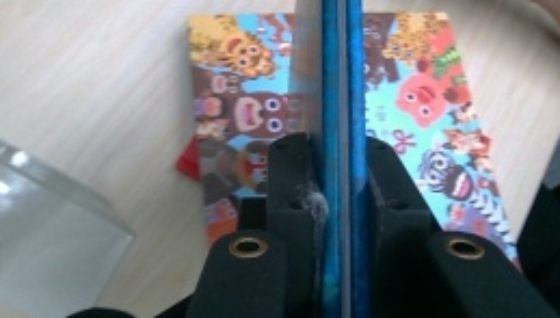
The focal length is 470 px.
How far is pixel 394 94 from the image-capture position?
42.3 centimetres

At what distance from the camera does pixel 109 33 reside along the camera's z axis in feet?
1.381

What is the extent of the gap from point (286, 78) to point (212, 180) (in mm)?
111

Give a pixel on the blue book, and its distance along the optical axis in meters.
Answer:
(336, 9), 0.091 meters

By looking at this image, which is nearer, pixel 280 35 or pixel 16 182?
pixel 16 182

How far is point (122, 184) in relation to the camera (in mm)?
389

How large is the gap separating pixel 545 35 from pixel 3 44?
54.9 cm

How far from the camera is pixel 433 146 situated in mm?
413

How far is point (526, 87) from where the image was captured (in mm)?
490

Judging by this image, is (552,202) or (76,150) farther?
(552,202)

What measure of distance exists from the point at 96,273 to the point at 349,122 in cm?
33.6

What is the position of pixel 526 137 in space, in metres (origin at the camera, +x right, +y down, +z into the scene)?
(0.252, -0.022, 0.474)

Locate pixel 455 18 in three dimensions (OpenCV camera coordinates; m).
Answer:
(0.189, -0.152, 0.497)

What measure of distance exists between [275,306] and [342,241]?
0.92 inches

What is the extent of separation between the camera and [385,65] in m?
0.430

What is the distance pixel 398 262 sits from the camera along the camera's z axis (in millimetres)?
77

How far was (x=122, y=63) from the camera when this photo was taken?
41.6 cm

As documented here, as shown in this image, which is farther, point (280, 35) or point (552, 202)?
point (552, 202)
